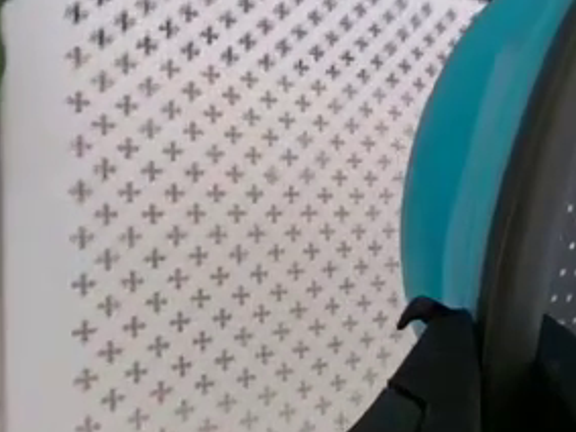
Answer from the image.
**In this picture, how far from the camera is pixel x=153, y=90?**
262 mm.

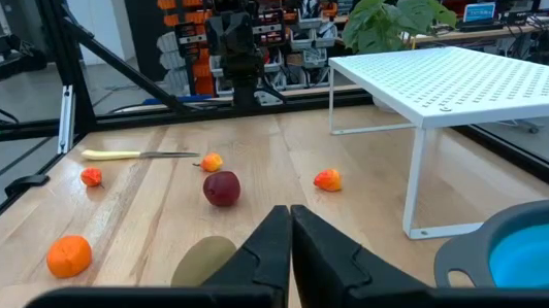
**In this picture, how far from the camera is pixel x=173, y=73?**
2846 mm.

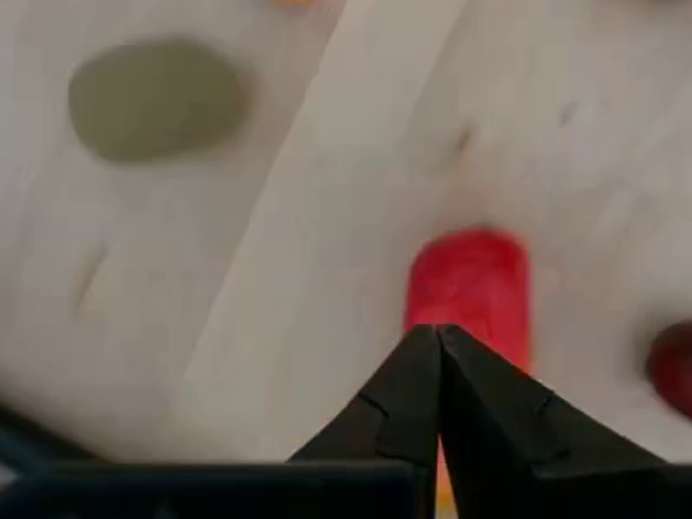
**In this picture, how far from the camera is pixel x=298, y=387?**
274 mm.

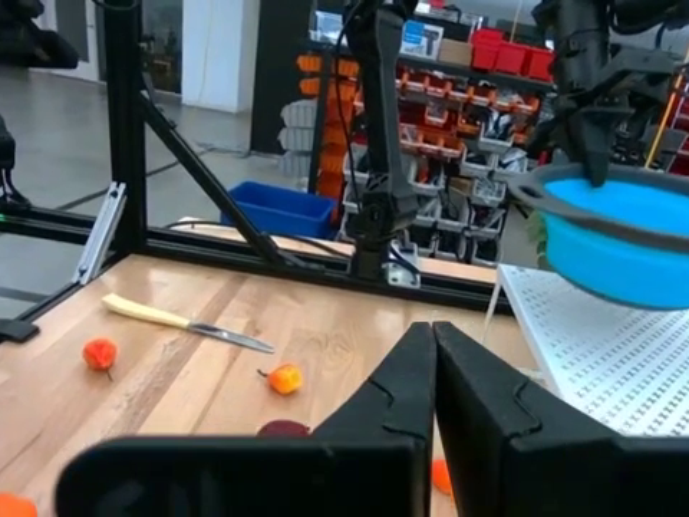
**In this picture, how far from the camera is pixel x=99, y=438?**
402 mm.

